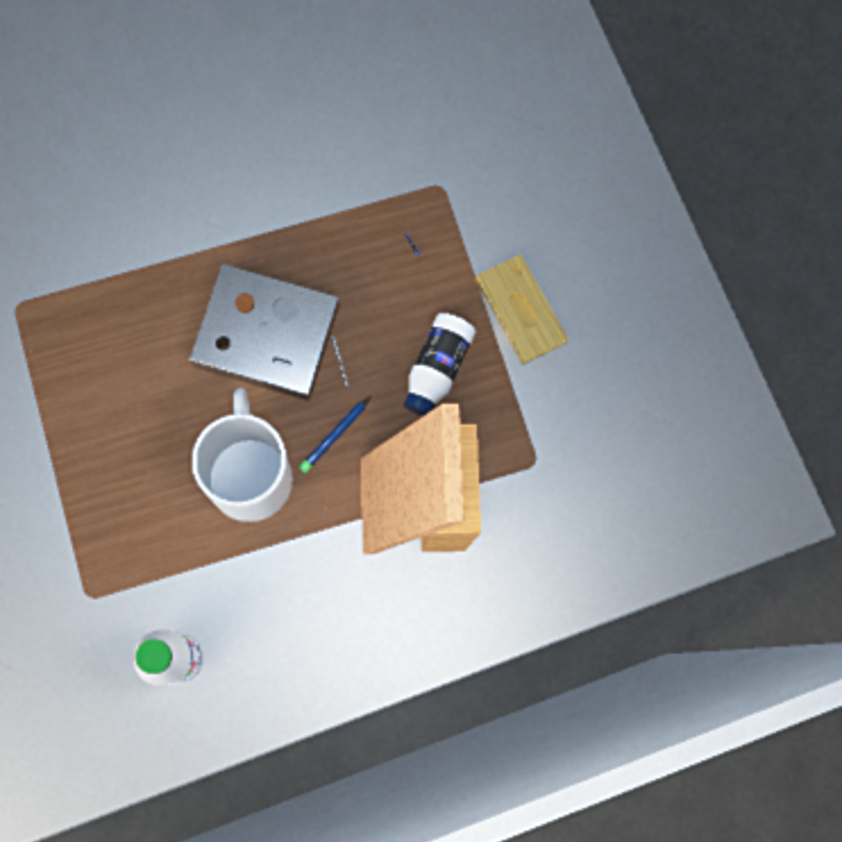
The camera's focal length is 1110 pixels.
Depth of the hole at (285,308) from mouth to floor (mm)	8
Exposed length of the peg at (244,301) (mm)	7
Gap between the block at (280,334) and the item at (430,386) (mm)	93
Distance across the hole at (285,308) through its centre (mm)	28
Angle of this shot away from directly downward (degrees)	13
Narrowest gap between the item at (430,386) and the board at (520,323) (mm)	32
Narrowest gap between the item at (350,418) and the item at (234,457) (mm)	8
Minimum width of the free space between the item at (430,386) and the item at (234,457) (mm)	129
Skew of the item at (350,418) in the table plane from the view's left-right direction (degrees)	49
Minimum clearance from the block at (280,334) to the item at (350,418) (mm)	39
